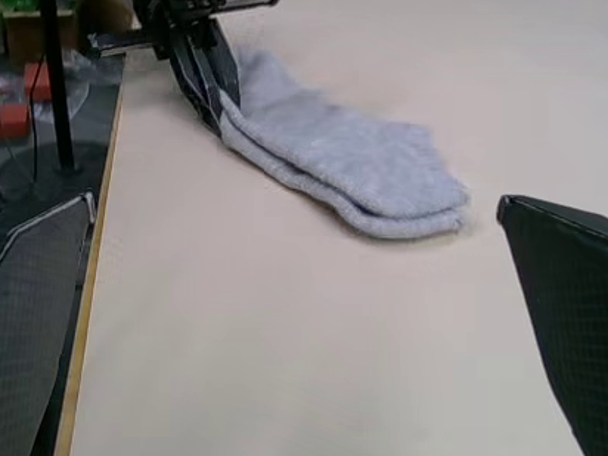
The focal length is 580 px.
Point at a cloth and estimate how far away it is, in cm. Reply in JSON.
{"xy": [377, 171], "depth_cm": 30.8}
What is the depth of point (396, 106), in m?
0.384
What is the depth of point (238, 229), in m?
0.266
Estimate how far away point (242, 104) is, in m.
0.372
